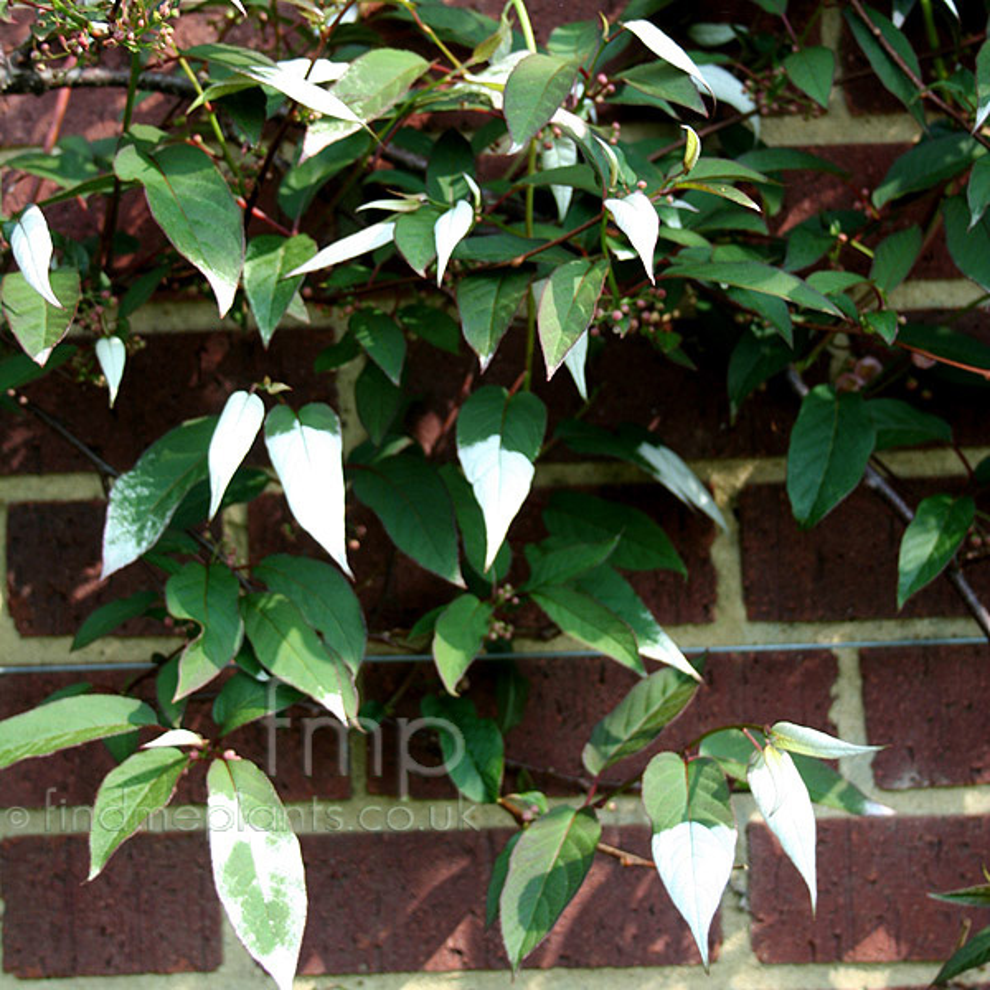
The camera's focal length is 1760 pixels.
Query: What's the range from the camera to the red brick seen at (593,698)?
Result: 880 millimeters
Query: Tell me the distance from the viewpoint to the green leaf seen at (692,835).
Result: 708 millimeters
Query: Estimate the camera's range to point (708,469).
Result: 893 millimeters
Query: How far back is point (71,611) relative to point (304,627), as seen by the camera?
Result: 128 millimeters
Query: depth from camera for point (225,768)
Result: 742 millimeters
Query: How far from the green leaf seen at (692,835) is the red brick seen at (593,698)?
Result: 179 millimeters
